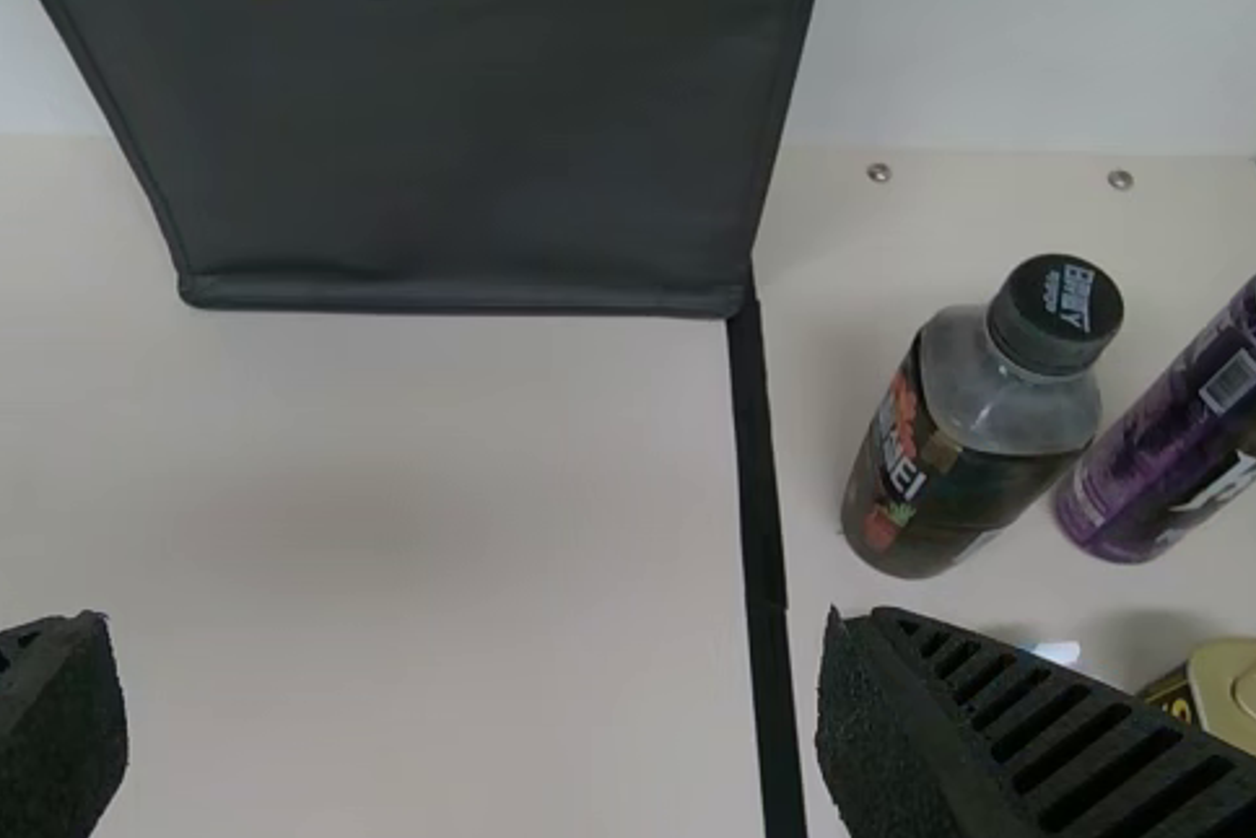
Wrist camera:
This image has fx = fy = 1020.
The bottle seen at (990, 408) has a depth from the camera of 37.1cm.
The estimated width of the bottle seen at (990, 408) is 7.8cm.
